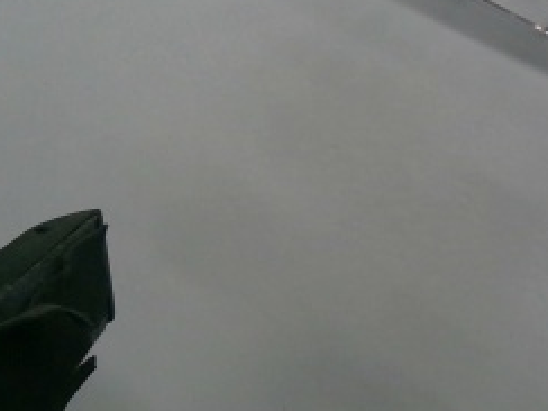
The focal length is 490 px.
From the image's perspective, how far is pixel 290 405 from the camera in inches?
6.35

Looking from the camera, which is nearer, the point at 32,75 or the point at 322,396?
the point at 322,396

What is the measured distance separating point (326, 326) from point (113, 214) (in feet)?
0.312

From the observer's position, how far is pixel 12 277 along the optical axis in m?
0.069

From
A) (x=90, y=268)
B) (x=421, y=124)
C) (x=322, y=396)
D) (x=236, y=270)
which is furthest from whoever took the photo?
(x=421, y=124)

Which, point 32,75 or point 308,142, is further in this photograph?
point 32,75

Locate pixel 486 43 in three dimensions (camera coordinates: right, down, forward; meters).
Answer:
(0.100, -0.076, 0.223)

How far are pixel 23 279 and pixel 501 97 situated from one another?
0.667ft

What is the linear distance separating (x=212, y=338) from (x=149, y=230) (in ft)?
0.165

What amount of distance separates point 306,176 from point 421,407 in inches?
3.76

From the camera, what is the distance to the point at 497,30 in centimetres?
22.6

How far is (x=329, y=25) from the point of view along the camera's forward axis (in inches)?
9.25

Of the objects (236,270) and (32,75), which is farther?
(32,75)

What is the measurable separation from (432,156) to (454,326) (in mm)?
70

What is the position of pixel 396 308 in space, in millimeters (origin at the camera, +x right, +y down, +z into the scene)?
(44, 37, 173)

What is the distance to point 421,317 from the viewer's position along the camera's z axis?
0.171 meters

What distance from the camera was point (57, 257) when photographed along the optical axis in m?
0.076

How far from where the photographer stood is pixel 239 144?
20.9 cm

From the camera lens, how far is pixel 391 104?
212 millimetres

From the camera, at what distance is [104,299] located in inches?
3.45

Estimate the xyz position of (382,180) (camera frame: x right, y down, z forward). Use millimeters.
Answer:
(44, -10, 196)

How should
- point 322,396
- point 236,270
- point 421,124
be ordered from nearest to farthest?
point 322,396
point 236,270
point 421,124

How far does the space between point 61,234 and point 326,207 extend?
12.5 cm
